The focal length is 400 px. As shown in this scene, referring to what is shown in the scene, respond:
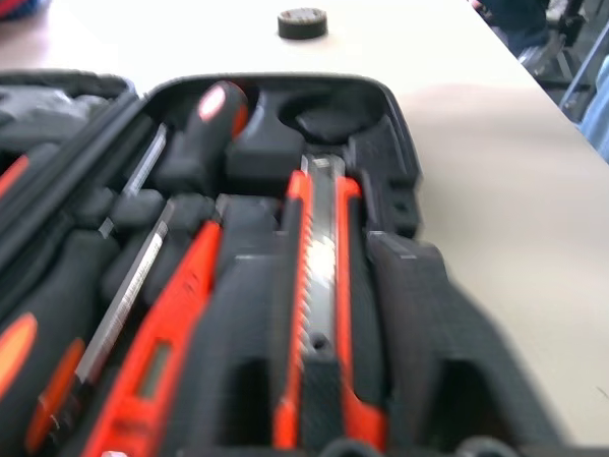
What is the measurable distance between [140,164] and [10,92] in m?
0.135

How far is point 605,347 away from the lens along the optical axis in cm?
13.1

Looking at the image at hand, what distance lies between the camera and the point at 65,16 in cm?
48.0

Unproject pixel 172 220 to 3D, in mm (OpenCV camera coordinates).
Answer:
(-49, -3, 149)

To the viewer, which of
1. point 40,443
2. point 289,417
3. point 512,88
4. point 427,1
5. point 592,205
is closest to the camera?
point 289,417

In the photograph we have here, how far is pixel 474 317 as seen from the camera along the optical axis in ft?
0.245

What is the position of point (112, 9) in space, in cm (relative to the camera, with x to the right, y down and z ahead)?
(-24.5, -27.9, 49.9)

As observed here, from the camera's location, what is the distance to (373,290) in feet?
0.349

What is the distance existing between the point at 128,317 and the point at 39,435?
0.038 meters

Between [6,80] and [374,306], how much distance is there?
280 mm

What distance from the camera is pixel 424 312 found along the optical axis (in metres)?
0.076

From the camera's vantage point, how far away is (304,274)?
0.343 feet

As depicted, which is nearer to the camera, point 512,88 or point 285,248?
point 285,248

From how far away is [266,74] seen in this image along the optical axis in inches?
9.40

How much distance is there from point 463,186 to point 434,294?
134 mm

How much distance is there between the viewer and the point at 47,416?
0.332ft

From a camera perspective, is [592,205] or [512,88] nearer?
[592,205]

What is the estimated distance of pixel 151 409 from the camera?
0.097 metres

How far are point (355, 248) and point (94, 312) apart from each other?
0.084 metres

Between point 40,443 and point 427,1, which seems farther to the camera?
point 427,1

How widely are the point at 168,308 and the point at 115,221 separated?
5.3 cm

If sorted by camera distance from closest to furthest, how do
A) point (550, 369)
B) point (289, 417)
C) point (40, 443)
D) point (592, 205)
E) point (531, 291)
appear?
point (289, 417) < point (40, 443) < point (550, 369) < point (531, 291) < point (592, 205)

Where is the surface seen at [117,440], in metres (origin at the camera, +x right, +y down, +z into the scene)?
(-0.044, 0.049, 0.092)
